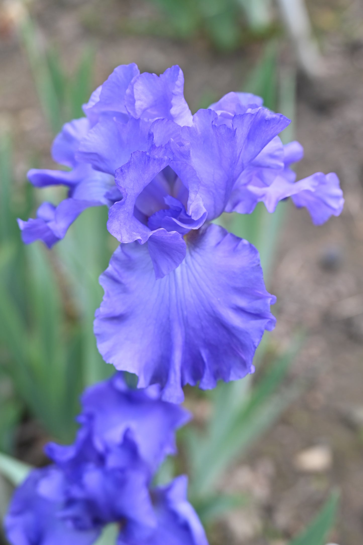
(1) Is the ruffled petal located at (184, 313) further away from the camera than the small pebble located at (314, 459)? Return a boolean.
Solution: False
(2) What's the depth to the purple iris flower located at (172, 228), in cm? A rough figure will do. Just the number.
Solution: 34
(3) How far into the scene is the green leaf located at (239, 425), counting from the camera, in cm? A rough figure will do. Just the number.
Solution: 51
